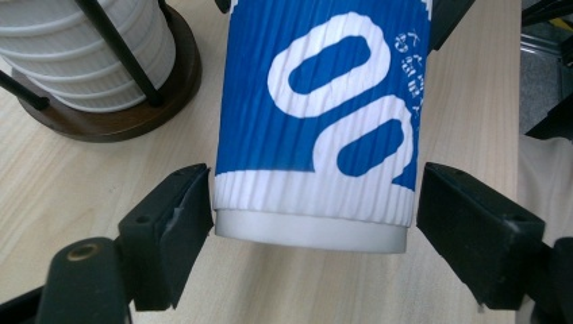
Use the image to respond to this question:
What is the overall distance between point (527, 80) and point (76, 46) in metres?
1.350

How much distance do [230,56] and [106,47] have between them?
0.268ft

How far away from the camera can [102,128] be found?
16.5cm

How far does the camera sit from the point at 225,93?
8.5 cm

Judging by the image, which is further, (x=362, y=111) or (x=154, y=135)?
(x=154, y=135)

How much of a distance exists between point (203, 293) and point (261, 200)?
104 millimetres

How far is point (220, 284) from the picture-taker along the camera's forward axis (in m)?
0.152

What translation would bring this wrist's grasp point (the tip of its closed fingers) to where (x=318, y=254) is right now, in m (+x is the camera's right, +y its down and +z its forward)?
(0.008, 0.043, 0.047)

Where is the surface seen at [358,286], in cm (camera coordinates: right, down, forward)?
(3.8, 6.7, 15.6)

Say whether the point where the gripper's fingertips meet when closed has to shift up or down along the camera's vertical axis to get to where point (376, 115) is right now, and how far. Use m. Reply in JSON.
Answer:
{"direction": "up", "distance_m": 0.019}

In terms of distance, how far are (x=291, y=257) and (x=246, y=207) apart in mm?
95

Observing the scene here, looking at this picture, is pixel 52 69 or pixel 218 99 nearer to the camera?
pixel 52 69

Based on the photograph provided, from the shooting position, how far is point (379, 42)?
0.073 metres

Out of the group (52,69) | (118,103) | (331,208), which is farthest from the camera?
(118,103)

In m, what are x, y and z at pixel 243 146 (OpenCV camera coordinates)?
(-0.011, -0.004, 0.075)

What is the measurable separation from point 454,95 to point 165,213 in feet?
0.686

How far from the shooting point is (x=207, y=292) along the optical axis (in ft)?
0.493

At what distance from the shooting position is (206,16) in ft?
0.698

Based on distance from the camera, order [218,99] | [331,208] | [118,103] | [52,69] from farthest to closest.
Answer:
[218,99], [118,103], [52,69], [331,208]

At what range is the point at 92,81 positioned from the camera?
143 mm

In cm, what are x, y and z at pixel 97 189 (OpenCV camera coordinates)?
(-10.6, 1.6, 16.4)

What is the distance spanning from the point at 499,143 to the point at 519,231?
16.4cm

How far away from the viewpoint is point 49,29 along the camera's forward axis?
0.111 m

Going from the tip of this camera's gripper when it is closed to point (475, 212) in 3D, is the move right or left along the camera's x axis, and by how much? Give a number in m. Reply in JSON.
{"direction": "right", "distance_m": 0.036}

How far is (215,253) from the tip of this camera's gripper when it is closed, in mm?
77

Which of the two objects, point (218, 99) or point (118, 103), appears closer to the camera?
point (118, 103)

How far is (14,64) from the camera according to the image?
13.3 centimetres
